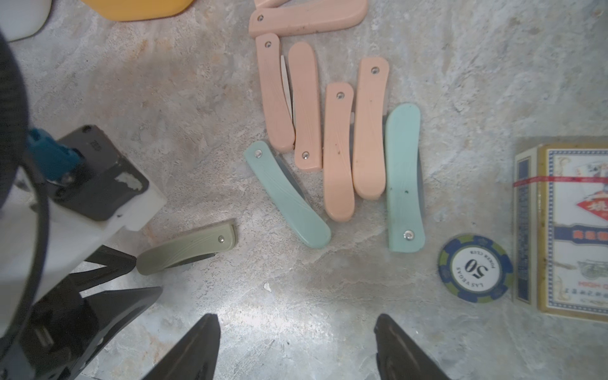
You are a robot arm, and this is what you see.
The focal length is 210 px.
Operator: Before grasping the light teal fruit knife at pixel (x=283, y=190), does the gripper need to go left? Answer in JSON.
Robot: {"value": true}
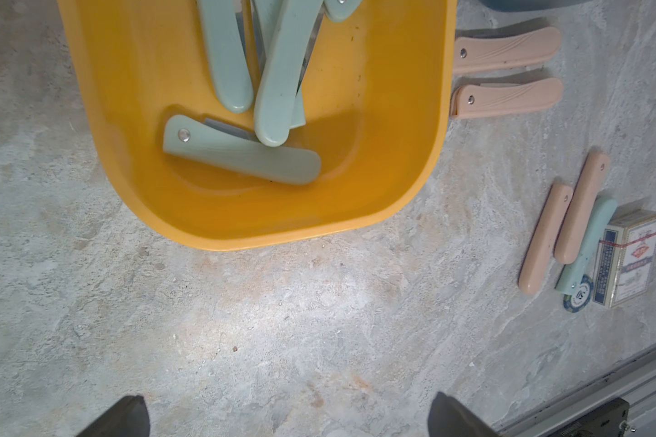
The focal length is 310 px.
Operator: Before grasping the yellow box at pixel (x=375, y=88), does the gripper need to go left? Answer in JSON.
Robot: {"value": false}
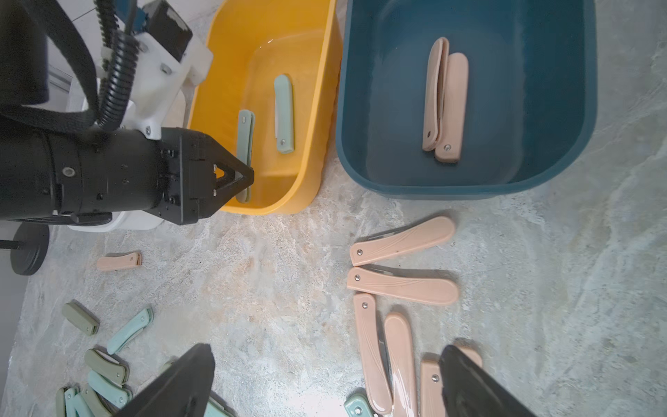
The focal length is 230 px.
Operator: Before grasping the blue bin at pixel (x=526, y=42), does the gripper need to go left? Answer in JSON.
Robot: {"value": false}
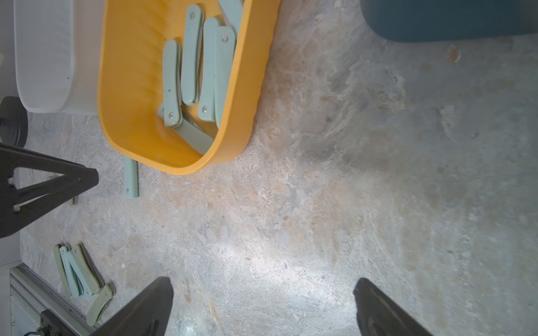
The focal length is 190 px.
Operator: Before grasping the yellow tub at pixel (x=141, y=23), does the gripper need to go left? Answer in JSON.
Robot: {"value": true}
